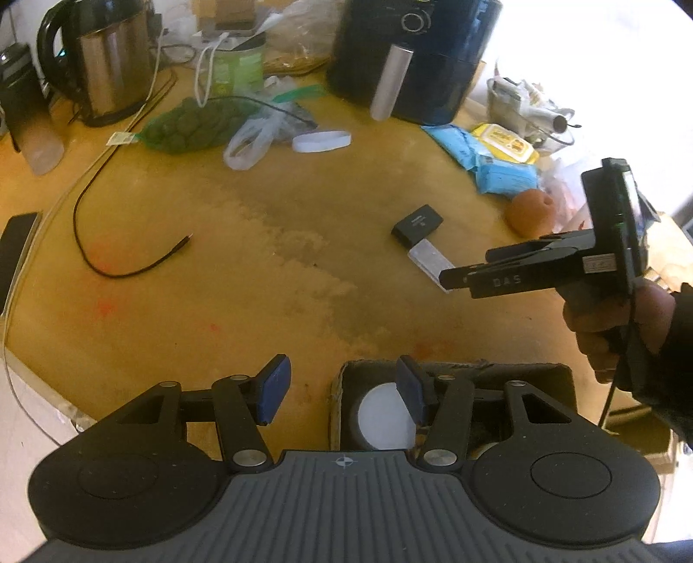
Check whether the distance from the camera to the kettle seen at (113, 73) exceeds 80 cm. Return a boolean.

False

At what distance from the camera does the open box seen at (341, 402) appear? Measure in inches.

8.8

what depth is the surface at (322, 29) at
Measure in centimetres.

50.5

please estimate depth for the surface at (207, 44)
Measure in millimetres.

322

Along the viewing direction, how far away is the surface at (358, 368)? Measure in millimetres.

228

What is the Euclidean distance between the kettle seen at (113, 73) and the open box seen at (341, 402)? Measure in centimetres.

59.0

